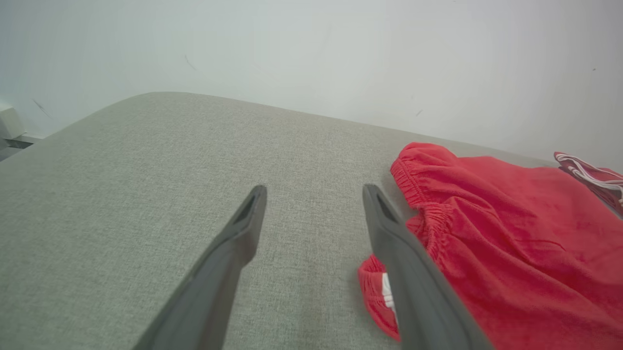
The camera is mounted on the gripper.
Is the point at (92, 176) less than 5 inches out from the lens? no
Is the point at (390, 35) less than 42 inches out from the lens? yes
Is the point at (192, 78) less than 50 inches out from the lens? yes
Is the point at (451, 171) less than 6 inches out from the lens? no
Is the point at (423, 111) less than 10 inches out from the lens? no
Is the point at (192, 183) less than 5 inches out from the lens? no
